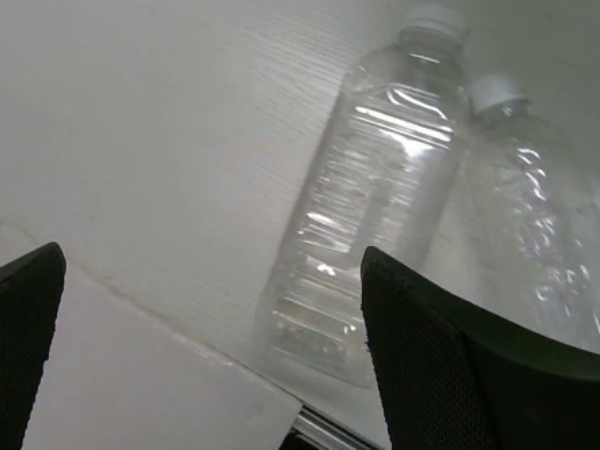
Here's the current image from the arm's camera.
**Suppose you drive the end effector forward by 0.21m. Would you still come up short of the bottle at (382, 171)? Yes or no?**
no

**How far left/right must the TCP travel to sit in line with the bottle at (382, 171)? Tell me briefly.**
The off-center distance of the bottle at (382, 171) from the gripper centerline is 110mm right.

